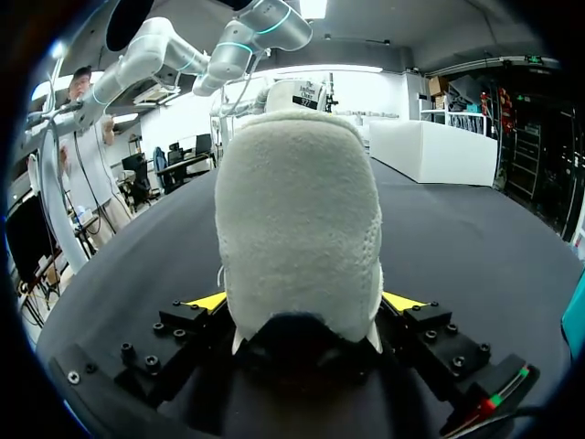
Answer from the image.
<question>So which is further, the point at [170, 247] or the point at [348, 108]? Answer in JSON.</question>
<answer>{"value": "point at [348, 108]"}</answer>
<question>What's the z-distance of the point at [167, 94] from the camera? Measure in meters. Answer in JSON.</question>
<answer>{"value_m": 3.21}</answer>
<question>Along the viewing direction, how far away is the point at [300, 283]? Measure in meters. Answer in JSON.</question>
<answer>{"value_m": 0.06}</answer>
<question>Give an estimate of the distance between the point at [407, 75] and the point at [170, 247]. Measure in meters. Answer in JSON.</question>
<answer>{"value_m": 5.61}</answer>
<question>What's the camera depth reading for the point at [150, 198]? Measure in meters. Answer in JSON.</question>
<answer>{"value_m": 3.40}</answer>
